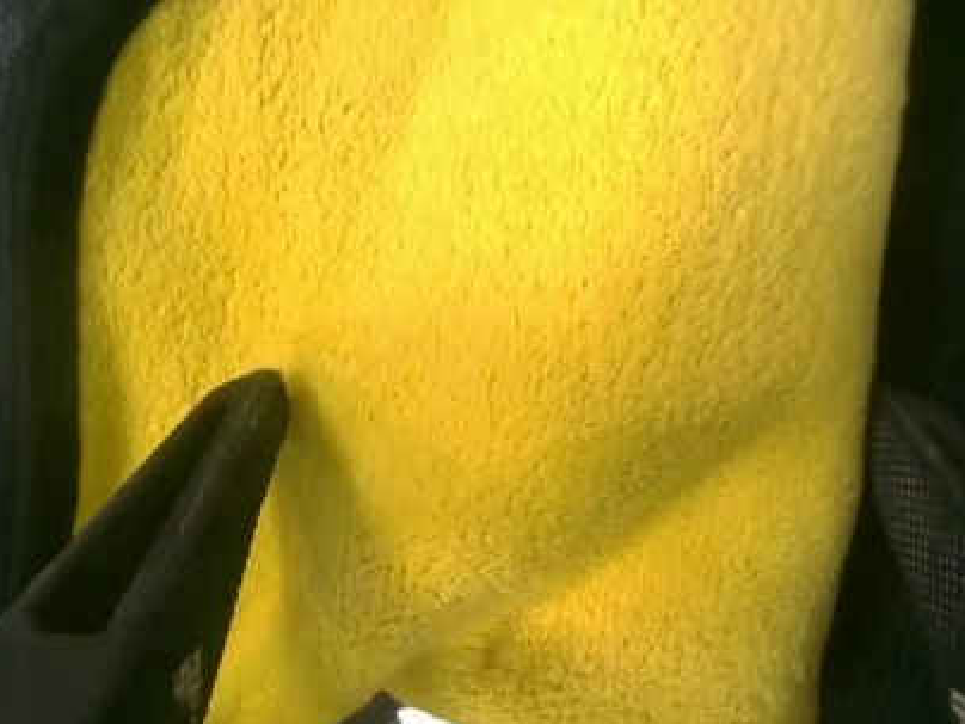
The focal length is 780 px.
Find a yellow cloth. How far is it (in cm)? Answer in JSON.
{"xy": [505, 213], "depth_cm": 10.7}
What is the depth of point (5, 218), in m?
0.119
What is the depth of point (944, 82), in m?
0.118
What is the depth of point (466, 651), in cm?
12.5
